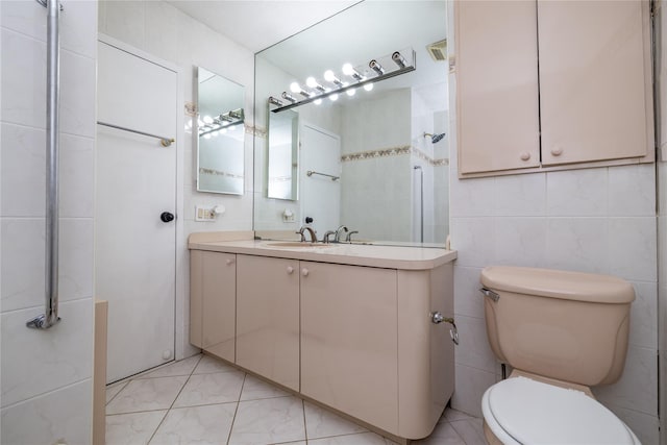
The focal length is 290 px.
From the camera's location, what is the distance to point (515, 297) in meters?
1.10

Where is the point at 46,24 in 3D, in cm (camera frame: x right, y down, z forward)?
(-85, -59, 86)

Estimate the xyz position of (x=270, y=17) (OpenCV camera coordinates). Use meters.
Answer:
(-0.44, -1.42, 2.01)

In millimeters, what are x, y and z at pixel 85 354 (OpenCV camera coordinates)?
(-822, 440, 966)

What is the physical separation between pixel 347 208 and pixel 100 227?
1440mm

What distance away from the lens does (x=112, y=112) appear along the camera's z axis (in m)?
1.60

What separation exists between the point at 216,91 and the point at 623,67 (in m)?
2.22

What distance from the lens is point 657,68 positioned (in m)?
1.04

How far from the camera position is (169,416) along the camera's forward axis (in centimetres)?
137

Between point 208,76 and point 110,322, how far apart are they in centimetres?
169

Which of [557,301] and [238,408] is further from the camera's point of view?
[238,408]

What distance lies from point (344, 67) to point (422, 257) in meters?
1.52

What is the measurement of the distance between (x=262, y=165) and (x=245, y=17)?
1.03 meters

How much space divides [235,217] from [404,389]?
1662 millimetres

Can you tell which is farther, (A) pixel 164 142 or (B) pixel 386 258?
(A) pixel 164 142

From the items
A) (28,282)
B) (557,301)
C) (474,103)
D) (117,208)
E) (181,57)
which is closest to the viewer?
(28,282)

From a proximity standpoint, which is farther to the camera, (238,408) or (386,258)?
(238,408)

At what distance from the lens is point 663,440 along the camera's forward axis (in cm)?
103

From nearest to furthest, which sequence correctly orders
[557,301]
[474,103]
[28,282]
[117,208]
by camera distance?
[28,282], [557,301], [474,103], [117,208]

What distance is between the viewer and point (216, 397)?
1525 mm

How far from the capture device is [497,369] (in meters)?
1.34

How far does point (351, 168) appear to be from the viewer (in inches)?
80.8

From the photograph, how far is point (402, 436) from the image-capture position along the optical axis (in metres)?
1.12
